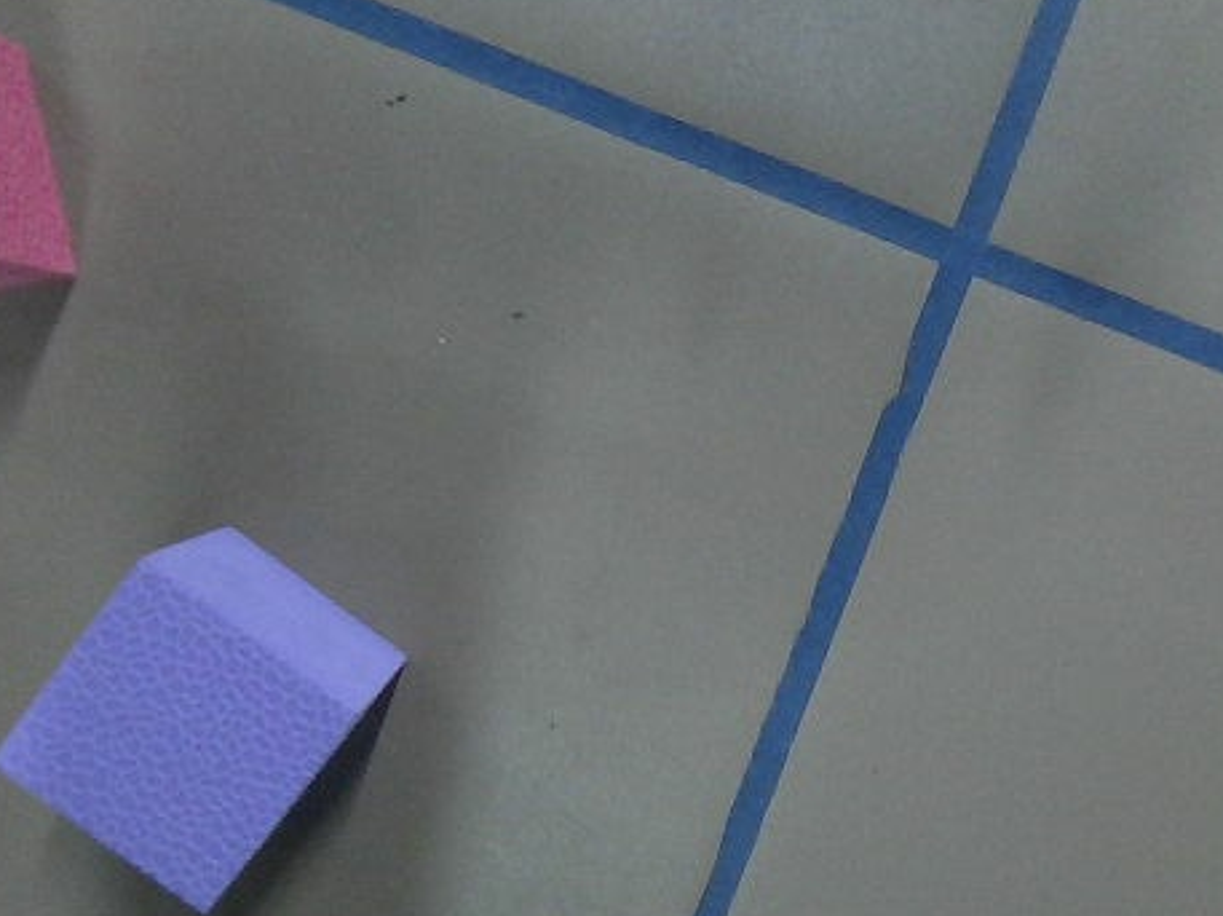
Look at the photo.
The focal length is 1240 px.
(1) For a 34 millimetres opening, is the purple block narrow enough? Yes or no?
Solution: no
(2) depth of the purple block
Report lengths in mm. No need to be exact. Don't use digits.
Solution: two hundred eighty-two millimetres
